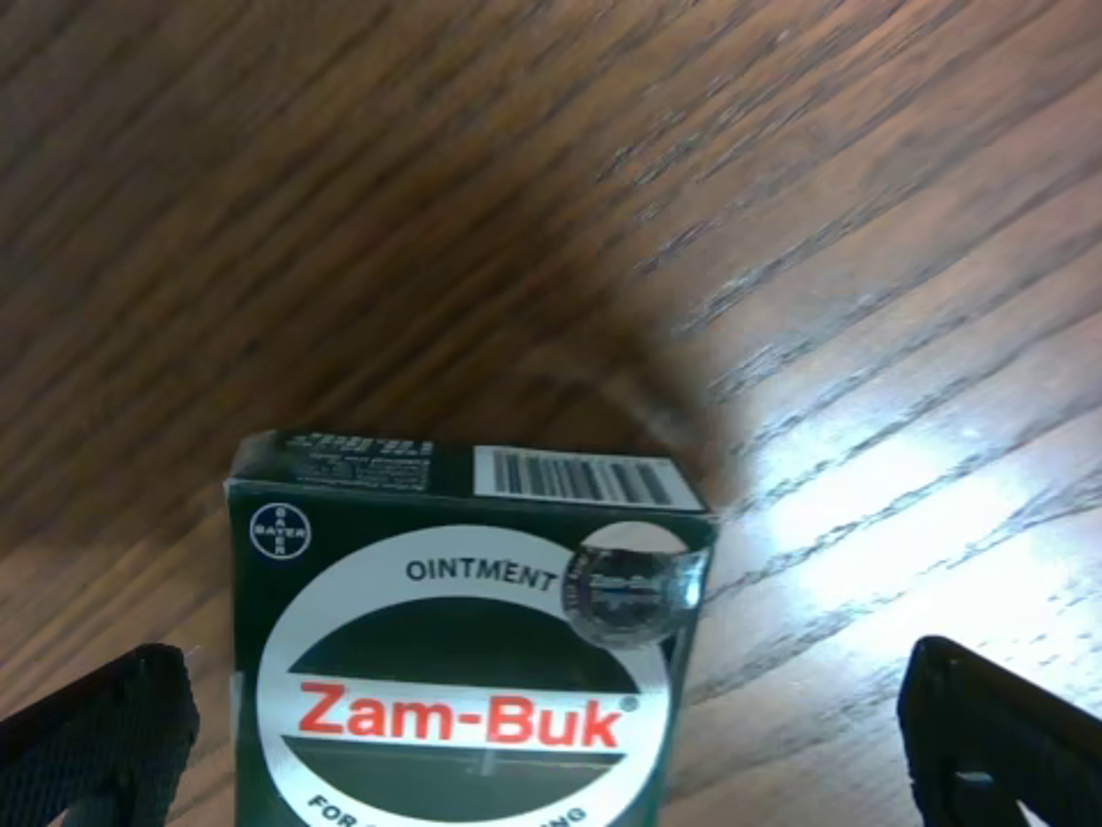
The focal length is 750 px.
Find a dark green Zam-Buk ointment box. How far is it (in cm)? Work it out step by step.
Position in the image: (469, 577)
Endpoints: (235, 629), (689, 629)
Apparent size = 689 - 235 = 454 px
True size ≈ 6.0 cm
Depth = focal length * true size / apparent size = 750 * 6.0 / 454 = 9.9 cm
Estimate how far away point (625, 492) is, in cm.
10.2
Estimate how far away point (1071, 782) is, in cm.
6.2
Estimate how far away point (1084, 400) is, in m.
0.119
